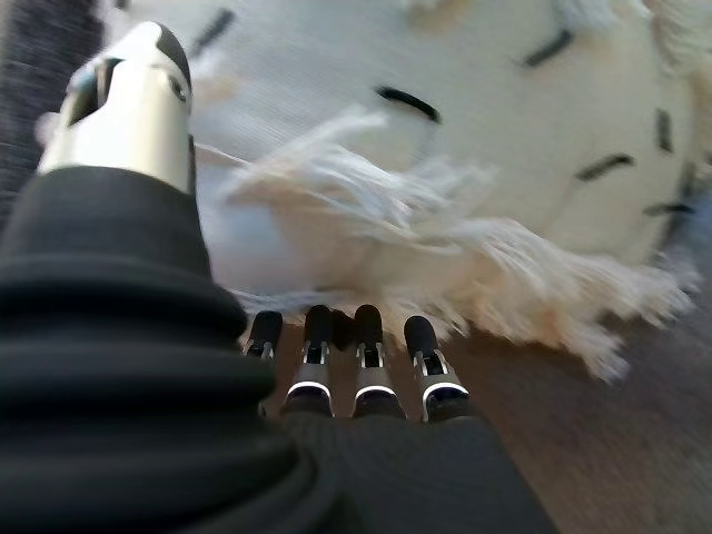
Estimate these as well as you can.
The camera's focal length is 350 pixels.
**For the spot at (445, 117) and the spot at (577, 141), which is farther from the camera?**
the spot at (577, 141)

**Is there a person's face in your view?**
No, there is no face in view.

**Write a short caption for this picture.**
A robotic hand reaches for a fringed, cream-colored textile with black dash marks.

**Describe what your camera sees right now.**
A black robotic hand with a pale-tipped thumb and four dark fingertips reaches toward a cream-colored fabric item with shaggy fringe and short black dashes. The item looks like a cushion or pouf, and it rests on a greyish-brown surface. Parts of the picture are a bit blurry.

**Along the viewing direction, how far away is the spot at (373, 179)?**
11.1 cm

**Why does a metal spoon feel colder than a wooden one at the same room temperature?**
Metal conducts heat away from your skin faster than wood does.

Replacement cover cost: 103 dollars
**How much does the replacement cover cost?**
103 dollars

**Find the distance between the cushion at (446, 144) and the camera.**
12.1 cm

